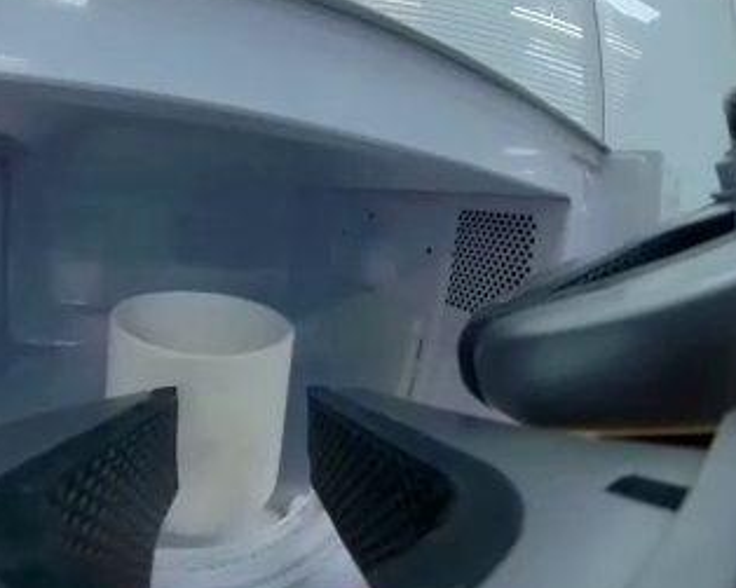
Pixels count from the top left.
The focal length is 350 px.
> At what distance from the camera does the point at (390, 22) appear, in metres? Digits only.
0.073
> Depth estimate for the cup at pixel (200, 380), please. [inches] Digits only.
4.7
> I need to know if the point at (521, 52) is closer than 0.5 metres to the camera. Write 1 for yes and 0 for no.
0
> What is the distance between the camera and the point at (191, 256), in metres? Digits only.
0.311
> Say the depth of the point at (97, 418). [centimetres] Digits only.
7.0
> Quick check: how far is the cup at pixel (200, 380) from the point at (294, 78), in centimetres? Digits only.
10.6
